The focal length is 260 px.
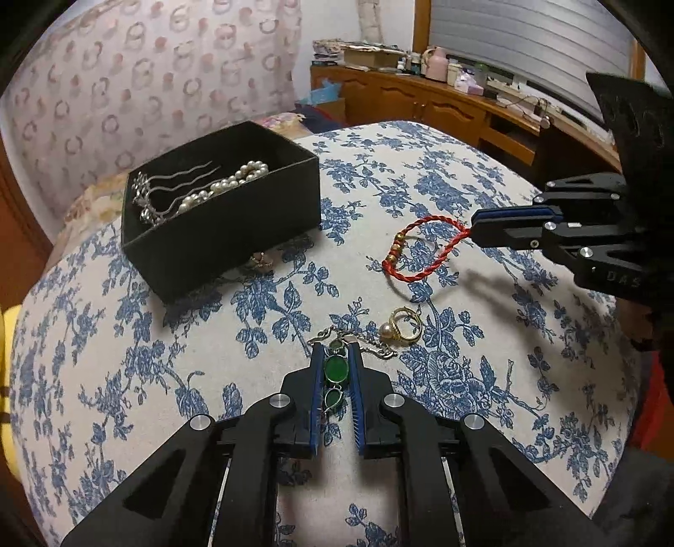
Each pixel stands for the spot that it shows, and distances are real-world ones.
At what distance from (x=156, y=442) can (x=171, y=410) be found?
2.2cm

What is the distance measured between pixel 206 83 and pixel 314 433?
209.1 centimetres

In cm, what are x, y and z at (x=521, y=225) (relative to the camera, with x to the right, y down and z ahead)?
(10.3, -3.4, 11.6)

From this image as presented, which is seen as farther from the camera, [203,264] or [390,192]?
[390,192]

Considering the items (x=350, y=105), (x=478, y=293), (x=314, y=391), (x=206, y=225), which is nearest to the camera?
(x=314, y=391)

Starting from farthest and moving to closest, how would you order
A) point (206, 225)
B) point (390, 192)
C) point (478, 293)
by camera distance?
point (390, 192) → point (478, 293) → point (206, 225)

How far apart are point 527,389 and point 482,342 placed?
0.044 metres

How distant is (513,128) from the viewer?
858mm

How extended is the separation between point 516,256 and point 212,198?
223 millimetres

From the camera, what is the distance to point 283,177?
0.456 feet

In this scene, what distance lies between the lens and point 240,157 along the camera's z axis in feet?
0.724

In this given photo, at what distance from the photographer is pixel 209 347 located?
131 mm

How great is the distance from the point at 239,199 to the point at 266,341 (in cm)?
8.0

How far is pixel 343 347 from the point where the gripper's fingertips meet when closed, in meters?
0.005

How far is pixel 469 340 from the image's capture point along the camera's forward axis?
135mm

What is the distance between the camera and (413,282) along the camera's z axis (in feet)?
0.523

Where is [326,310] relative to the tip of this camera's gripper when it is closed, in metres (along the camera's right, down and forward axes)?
(-0.006, -0.021, 0.017)

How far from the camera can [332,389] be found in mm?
118

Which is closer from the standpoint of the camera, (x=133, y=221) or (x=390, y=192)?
(x=133, y=221)

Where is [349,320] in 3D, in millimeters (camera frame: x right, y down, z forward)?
(7, 19, 143)

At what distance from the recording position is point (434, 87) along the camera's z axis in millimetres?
975

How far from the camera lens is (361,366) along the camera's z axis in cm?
10.3

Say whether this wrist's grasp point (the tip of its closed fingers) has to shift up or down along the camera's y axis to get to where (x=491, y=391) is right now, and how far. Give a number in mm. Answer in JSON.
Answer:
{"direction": "down", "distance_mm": 23}

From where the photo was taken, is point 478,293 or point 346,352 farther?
point 478,293

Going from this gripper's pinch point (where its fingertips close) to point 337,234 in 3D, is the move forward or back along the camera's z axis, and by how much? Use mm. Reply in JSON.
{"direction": "forward", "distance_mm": 54}

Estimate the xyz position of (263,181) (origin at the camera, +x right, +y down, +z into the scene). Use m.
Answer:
(-0.041, -0.059, 0.133)

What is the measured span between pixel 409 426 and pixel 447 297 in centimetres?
10.4
